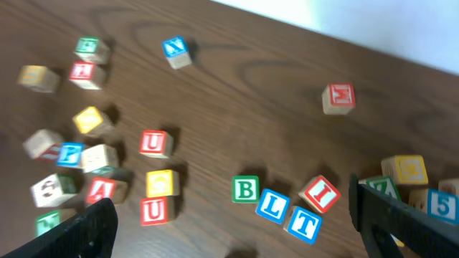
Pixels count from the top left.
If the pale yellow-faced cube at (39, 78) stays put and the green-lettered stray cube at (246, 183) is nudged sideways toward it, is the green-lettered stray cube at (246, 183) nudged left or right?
left

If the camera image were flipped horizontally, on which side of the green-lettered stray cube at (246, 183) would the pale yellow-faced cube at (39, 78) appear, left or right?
right

